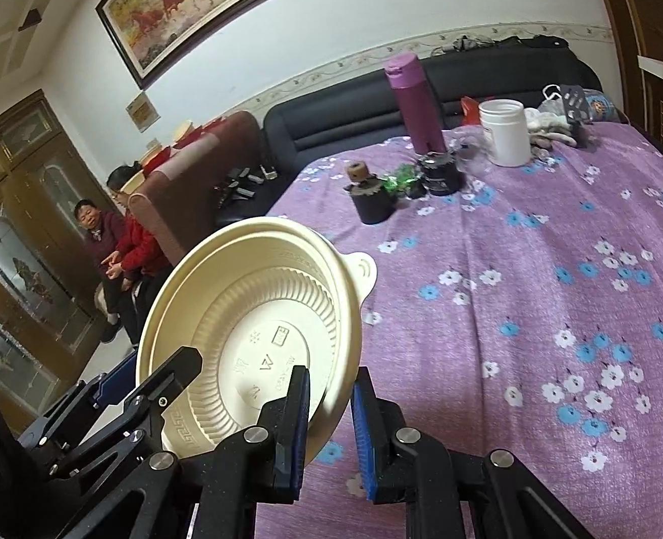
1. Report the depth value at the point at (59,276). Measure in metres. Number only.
2.13
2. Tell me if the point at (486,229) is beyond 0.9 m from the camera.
No
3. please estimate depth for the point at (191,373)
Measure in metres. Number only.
0.15
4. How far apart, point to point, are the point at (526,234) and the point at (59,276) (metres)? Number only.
3.38
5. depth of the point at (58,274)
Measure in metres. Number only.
2.12
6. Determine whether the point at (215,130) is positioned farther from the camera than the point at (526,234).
Yes
